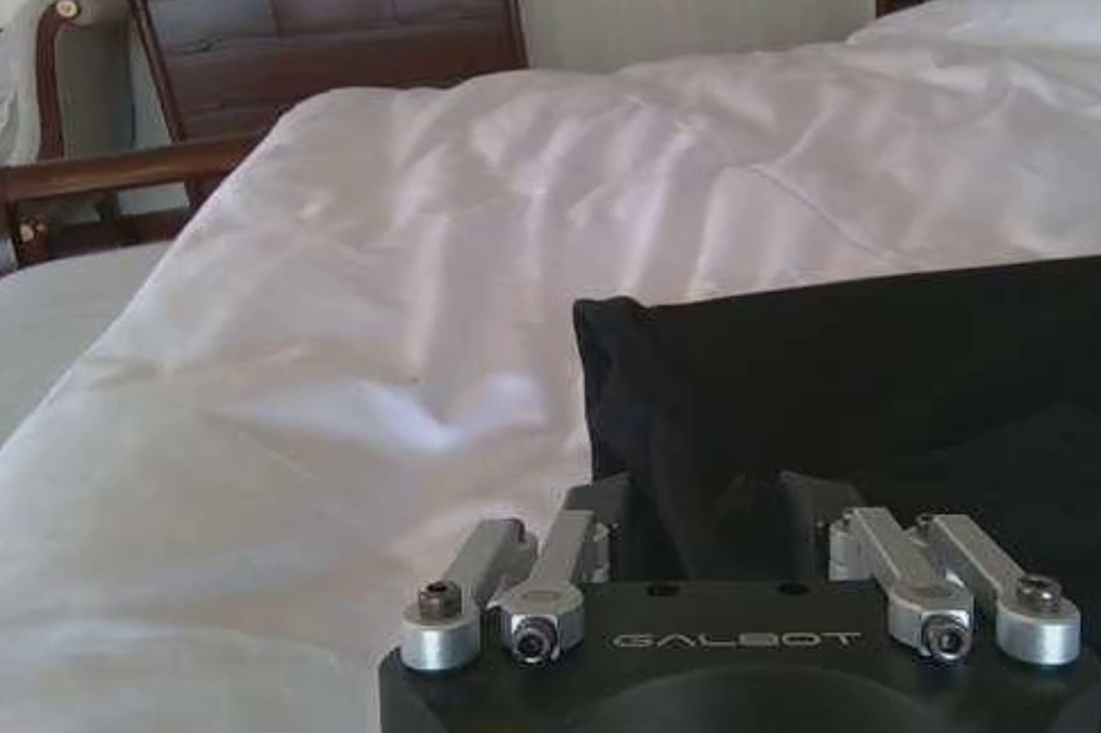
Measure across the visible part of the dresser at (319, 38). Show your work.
Actual span ≈ 113.5 cm
Edge pixels: (152, 63), (516, 9)
Span in pixels = √((516 - 152)² + (63 - 9)²) = 368 px
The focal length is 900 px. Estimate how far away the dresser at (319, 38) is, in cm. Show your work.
Distance from the camera = focal length × actual span / span in pixels = 900 × 113.5 / 368 = 277.6 cm
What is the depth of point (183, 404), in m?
0.379
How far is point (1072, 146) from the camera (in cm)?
76.9
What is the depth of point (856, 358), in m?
0.400
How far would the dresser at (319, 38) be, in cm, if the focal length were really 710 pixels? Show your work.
Distance from the camera = focal length × actual span / span in pixels = 710 × 113.5 / 368 = 219.0 cm
